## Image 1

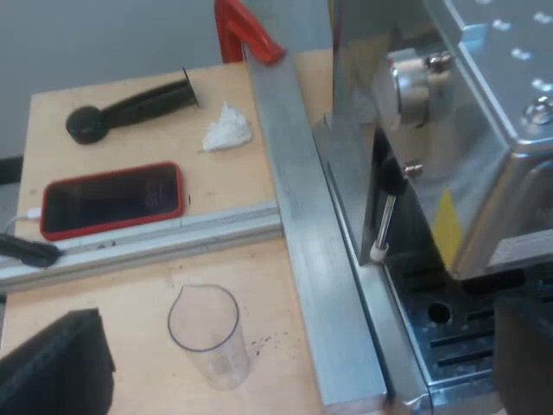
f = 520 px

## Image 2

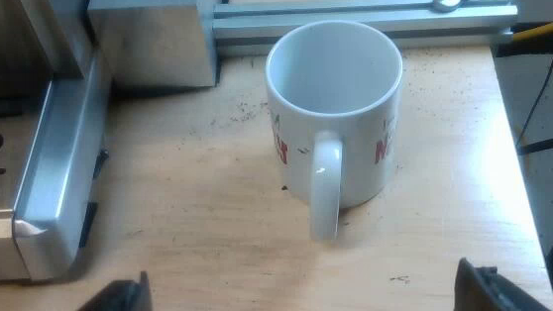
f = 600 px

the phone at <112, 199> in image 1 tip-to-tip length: 15 cm
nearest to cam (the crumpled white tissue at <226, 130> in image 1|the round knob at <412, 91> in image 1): the round knob
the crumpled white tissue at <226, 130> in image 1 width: 4 cm
